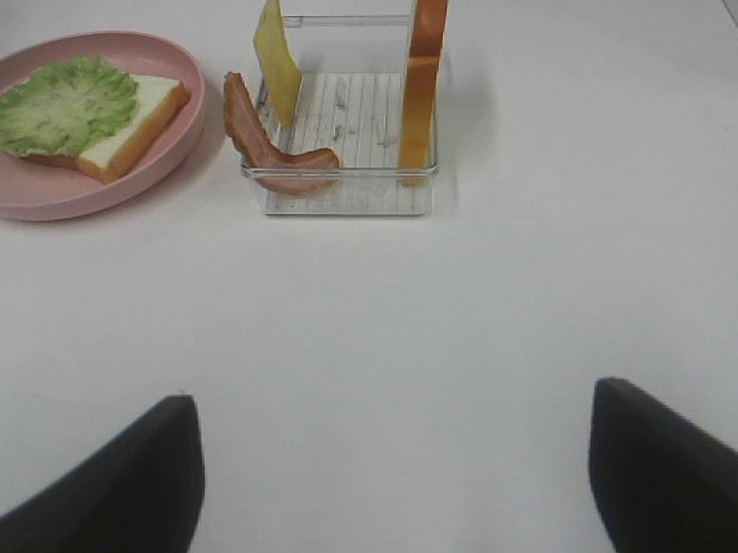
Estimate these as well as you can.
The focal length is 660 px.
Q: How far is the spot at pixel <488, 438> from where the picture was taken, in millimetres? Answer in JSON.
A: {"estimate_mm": 369}
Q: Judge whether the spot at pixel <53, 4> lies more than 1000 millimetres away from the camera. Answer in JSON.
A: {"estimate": false}
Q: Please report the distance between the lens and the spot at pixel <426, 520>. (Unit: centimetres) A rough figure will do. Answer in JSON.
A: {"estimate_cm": 34}
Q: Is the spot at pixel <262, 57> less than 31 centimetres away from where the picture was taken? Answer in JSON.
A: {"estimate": false}
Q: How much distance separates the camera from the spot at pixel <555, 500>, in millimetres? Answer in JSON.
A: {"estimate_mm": 347}
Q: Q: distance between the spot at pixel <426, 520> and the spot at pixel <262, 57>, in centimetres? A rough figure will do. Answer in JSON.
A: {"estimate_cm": 34}
